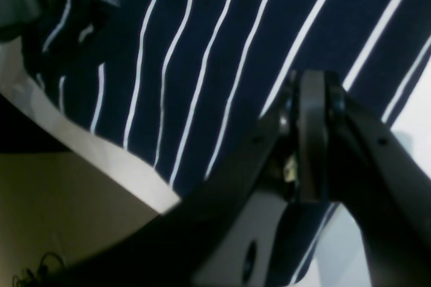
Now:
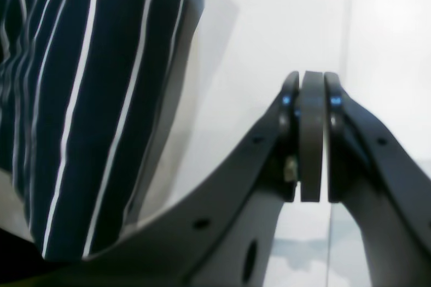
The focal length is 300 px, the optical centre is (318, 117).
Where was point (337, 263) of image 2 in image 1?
out of view
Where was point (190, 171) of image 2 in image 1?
hidden
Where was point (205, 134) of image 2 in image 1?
hidden
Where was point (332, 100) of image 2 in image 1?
on the gripper
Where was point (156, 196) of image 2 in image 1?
hidden
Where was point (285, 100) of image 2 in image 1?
on the gripper
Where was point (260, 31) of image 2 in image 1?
out of view
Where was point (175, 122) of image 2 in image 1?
hidden
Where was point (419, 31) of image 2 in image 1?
out of view
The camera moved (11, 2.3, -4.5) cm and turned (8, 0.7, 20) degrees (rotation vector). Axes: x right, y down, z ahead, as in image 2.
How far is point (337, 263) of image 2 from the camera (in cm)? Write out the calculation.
Match in image 1: out of view, so can't triangulate
Estimated depth ≈ 20.6 cm
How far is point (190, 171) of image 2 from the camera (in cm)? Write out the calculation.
Match in image 1: hidden, so can't triangulate
Estimated depth ≈ 23.5 cm
